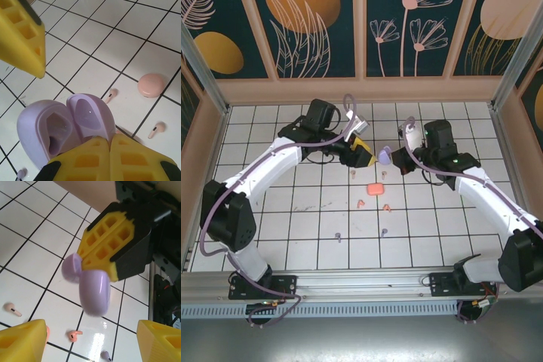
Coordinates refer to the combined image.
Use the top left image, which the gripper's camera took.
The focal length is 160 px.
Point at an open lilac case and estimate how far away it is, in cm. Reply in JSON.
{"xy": [50, 128], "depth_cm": 7.8}
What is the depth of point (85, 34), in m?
0.447
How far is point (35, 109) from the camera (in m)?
0.073
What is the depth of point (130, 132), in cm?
29.4
